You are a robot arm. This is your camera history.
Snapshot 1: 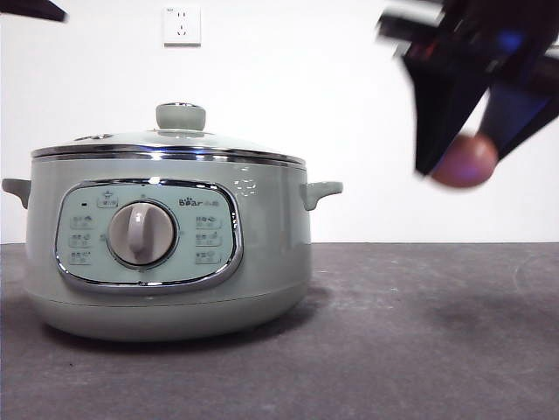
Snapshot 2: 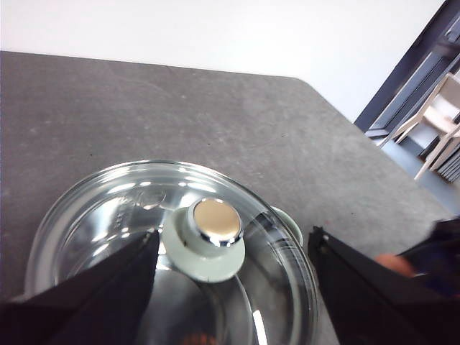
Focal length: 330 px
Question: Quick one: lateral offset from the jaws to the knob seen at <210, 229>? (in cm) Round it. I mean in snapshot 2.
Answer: left by 2

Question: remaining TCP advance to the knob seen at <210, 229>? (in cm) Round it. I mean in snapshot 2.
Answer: 10

